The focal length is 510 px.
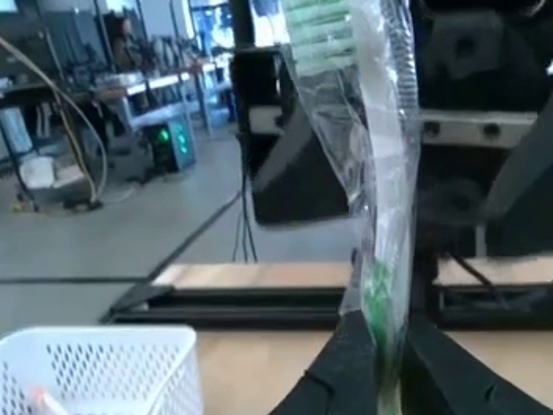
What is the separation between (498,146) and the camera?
0.535 feet

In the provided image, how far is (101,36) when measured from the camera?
5038 millimetres

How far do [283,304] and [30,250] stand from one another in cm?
338.3

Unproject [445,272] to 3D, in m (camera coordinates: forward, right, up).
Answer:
(0.630, 0.218, -0.084)

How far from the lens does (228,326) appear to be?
1.991 feet

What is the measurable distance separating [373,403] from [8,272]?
3.612 meters

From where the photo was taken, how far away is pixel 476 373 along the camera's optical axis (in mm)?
71

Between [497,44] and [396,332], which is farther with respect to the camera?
[497,44]

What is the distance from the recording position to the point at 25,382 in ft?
1.646

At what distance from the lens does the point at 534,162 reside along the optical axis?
0.106m

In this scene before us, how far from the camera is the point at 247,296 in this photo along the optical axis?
2.118 feet

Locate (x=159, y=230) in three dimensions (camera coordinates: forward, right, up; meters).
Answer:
(3.593, -0.782, -0.162)

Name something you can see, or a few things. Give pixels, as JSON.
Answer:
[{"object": "wrapped green-bristled toothbrush", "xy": [365, 128]}]

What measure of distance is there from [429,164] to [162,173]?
5.005 metres

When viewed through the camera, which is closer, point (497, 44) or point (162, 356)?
point (497, 44)

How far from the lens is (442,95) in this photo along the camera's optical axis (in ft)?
0.567

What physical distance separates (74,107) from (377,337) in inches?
189.95

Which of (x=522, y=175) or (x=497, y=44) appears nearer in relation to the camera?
(x=522, y=175)
